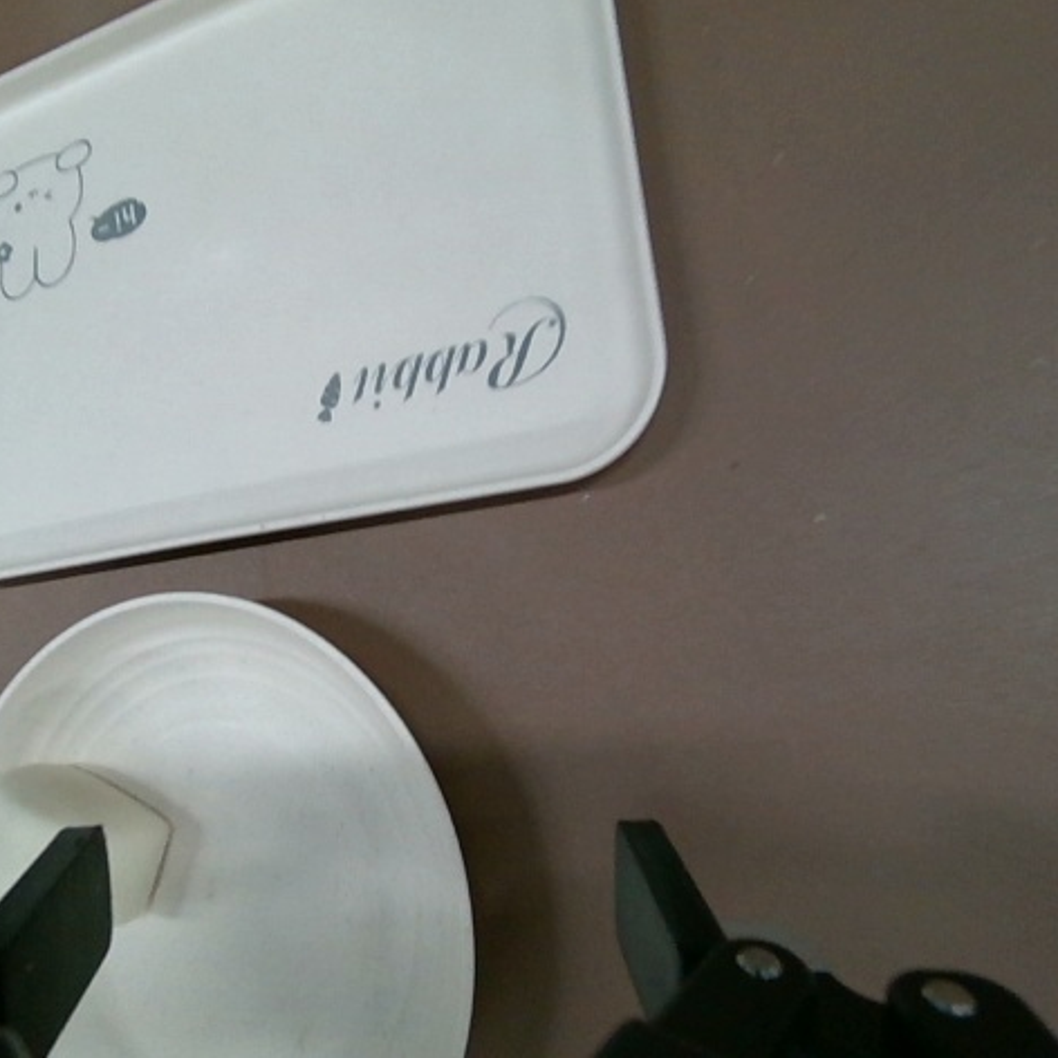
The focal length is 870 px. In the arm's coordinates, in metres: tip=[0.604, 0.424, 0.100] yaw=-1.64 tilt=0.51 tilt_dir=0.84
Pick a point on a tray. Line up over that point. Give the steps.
Tray: pixel (283, 252)
Spot straight below the gripper: (517, 784)
Gap right in the image ~ -0.078 m
Gap up in the image ~ 0.182 m
Image right, in the arm's axes = (cos(yaw), sin(yaw)) = (cos(-1.64), sin(-1.64)) = (-0.069, -0.998)
Image up, in the arm's axes = (-sin(yaw), cos(yaw)) = (0.998, -0.069)
Move = gap right * image right + gap up * image up = -0.078 * (-0.069, -0.998) + 0.182 * (0.998, -0.069) = (0.187, 0.065) m
Target = tip + move = (0.604, 0.424) + (0.187, 0.065) = (0.791, 0.489) m
Length of the move = sqrt(0.187**2 + 0.065**2) = 0.198 m
Lined up already (within 0.02 m)? 0.198 >= 0.02, so no
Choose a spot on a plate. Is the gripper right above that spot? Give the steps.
Plate: pixel (303, 929)
Spot straight below the gripper: (517, 784)
Gap right in the image ~ -0.068 m
Gap up in the image ~ -0.045 m
Image right, in the arm's axes = (cos(yaw), sin(yaw)) = (cos(-1.64), sin(-1.64)) = (-0.069, -0.998)
Image up, in the arm's axes = (-sin(yaw), cos(yaw)) = (0.998, -0.069)
Move = gap right * image right + gap up * image up = -0.068 * (-0.069, -0.998) + (-0.045) * (0.998, -0.069) = (-0.040, 0.071) m
Target = tip + move = (0.604, 0.424) + (-0.040, 0.071) = (0.564, 0.495) m
Length of the move = sqrt((-0.040)**2 + 0.071**2) = 0.081 m
Lined up (within 0.02 m)? 0.081 >= 0.02, so no
